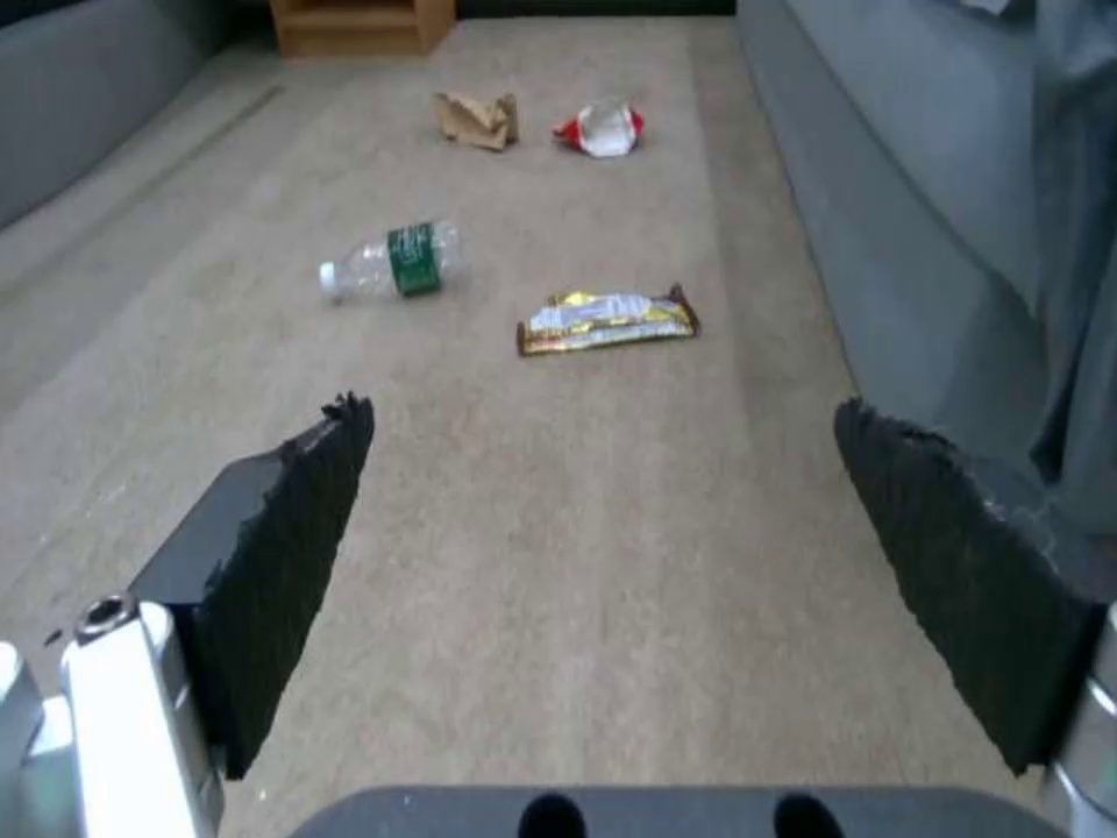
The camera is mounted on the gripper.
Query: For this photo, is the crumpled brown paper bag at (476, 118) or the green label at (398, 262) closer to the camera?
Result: The green label.
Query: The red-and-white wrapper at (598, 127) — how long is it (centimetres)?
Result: 16.2 centimeters.
